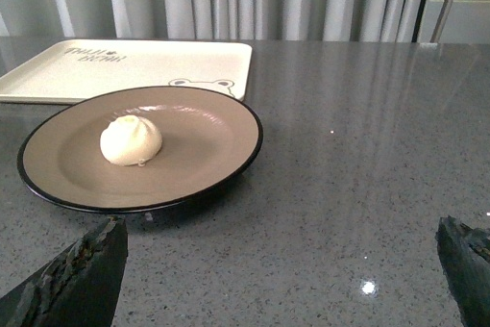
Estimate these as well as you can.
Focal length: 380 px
1. Camera view: the beige plate @ x=212, y=134 left or right of the gripper?
left
2. Give the along-axis distance from the fingertip plane to the beige plate @ x=212, y=134. Use inches. Roughly is fine. Number only.
11
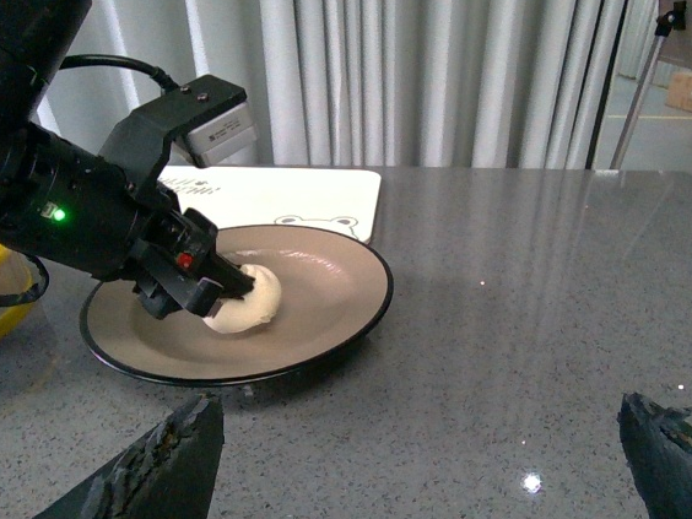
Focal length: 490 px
3. Camera view: the beige plate @ x=338, y=287 left or right of the gripper?
left
4. Give the along-axis distance from the fingertip plane to the yellow-rimmed steamer basket @ x=3, y=271. Use inches. Roughly is fine. Number only.
11
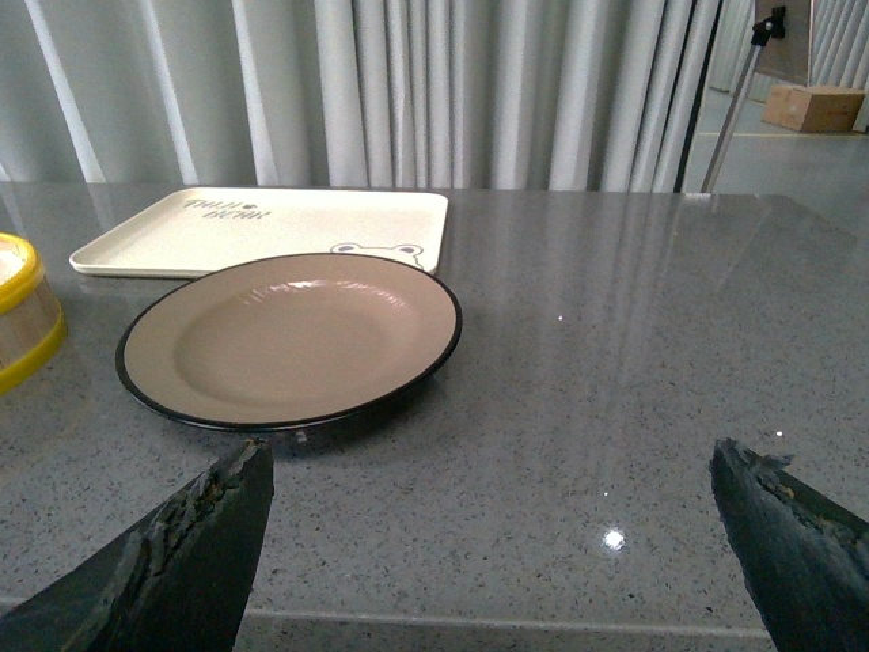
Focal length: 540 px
5. Camera view: the beige plate @ x=288, y=340 left or right of the gripper?
left
6. Give the along-axis distance from the fingertip plane to the yellow-rimmed steamer basket @ x=31, y=315. Use inches. Roughly is fine. Number only.
11
